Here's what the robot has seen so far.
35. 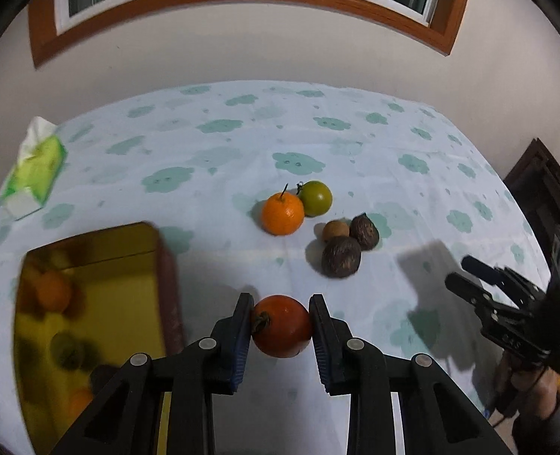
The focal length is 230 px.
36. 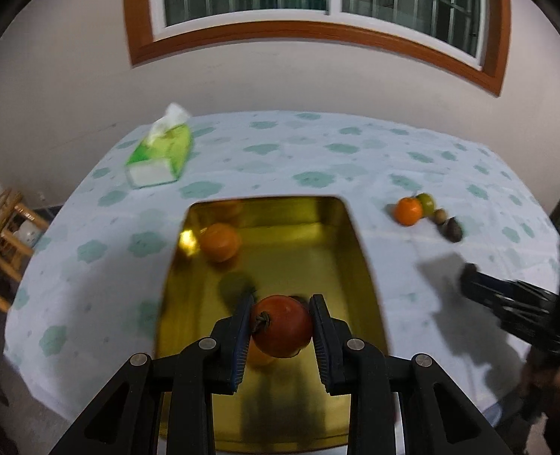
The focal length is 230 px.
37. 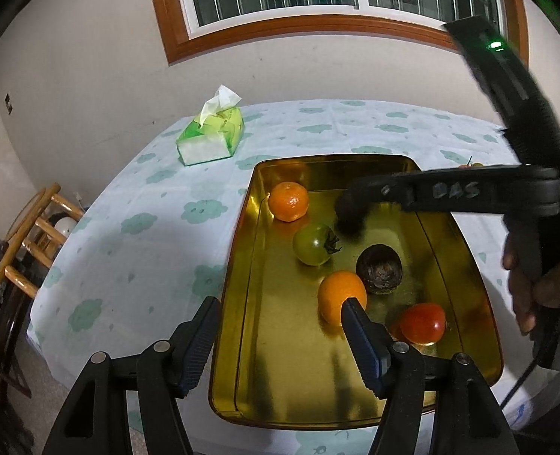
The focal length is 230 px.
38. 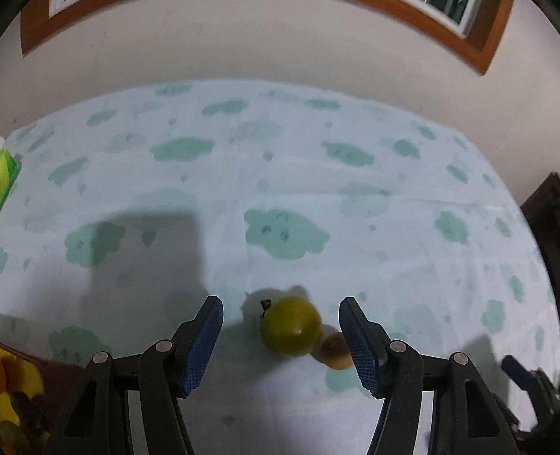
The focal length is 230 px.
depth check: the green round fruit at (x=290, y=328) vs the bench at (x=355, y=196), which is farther the bench
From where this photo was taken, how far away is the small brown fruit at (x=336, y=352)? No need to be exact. approx. 5 inches
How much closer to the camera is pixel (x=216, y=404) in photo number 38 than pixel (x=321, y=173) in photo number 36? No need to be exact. 10 inches
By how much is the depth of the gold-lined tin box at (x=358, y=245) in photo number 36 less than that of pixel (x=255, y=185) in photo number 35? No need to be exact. 2 inches
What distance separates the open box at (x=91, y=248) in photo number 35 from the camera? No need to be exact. approx. 6 inches
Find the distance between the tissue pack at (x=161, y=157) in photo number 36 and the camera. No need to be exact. approx. 13 inches
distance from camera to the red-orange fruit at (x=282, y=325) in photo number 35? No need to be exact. approx. 4 inches
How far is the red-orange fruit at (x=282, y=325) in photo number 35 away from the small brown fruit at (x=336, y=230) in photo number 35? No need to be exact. approx. 5 inches
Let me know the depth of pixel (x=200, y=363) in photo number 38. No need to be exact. approx. 3 inches
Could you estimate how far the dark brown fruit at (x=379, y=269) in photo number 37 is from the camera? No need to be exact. approx. 6 inches
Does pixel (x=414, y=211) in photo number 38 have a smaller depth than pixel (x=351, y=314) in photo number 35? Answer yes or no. no
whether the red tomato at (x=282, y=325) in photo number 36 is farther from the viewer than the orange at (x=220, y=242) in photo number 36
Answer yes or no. no
